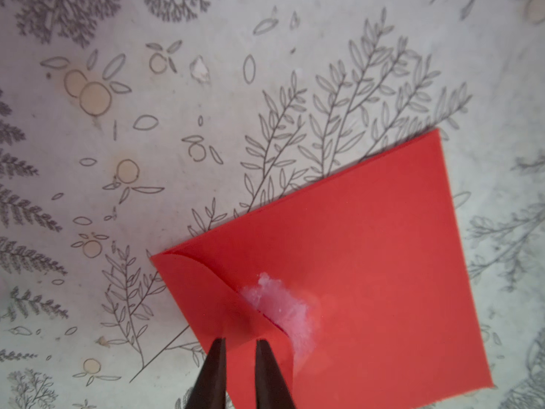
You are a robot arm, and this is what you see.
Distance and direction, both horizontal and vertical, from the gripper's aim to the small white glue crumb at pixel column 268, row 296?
0.8 cm to the right, 1.7 cm up
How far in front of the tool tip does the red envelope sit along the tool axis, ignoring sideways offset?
1.1 cm
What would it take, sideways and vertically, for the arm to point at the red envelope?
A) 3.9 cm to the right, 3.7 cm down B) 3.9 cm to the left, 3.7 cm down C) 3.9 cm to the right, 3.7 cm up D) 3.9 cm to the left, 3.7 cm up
C) 3.9 cm to the right, 3.7 cm up
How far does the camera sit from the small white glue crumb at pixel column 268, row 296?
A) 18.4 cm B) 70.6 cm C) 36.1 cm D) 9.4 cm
D) 9.4 cm
